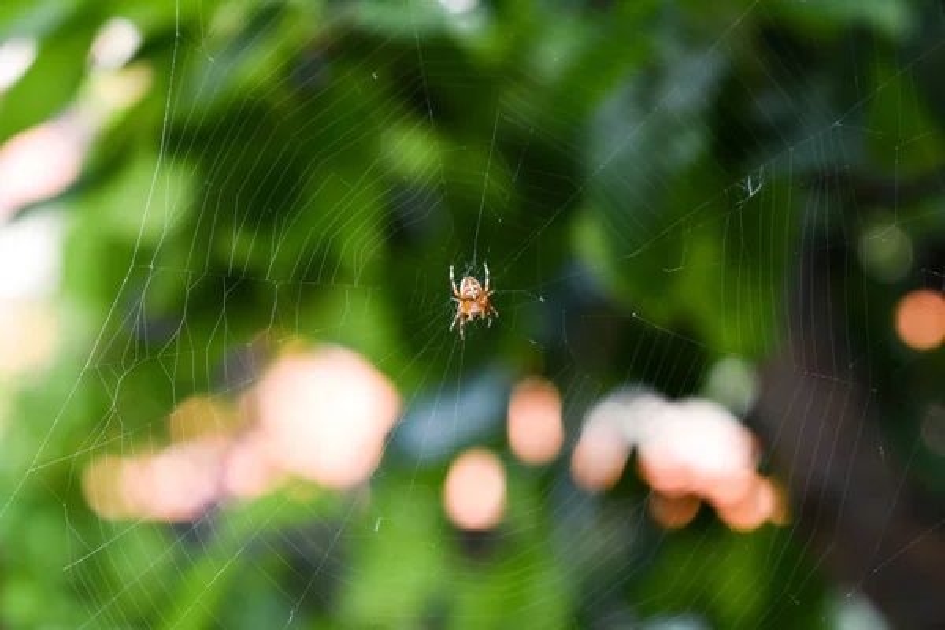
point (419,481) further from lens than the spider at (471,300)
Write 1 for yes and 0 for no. 0
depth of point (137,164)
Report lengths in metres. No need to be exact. The camera is 0.23 metres from point (137,164).
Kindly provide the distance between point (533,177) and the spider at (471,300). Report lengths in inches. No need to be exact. About 3 inches apart.
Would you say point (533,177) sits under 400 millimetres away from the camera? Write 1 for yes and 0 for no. 1
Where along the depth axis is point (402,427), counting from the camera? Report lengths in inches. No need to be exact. Depth: 10 inches.
